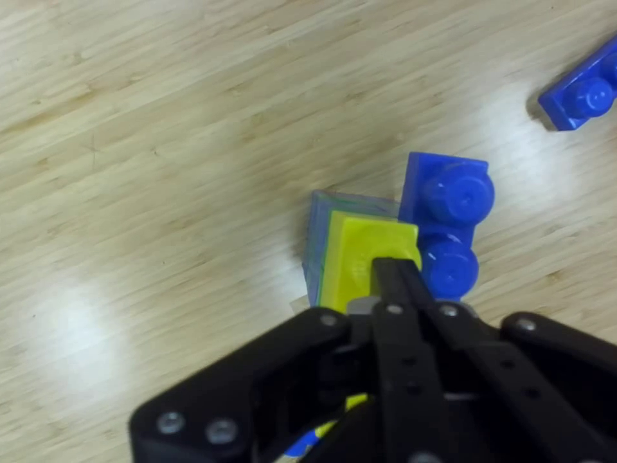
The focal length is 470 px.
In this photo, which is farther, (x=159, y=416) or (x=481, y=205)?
(x=481, y=205)

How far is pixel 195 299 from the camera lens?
366 mm

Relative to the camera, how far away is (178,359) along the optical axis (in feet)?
1.23

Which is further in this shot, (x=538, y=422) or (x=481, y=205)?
(x=481, y=205)

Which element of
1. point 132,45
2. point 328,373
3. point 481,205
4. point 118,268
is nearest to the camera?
point 328,373

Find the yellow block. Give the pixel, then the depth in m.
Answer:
[346, 251], 0.191 m

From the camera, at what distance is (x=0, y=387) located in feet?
1.22

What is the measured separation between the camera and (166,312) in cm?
36.7

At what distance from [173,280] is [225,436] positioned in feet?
0.95

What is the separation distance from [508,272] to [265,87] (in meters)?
0.24

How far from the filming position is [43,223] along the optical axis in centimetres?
35.0

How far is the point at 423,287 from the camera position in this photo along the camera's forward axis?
0.14m

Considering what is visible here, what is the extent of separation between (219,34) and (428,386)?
12.05 inches

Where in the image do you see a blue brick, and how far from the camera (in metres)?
(459, 192), 0.198 metres

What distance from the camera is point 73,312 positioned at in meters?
0.36

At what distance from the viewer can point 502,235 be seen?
36.9 centimetres

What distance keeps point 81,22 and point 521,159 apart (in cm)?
33.2

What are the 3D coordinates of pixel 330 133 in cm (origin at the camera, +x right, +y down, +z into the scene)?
(1.6, -7.2, 34.7)

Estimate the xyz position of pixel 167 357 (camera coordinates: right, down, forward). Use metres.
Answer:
(-0.111, 0.100, 0.374)
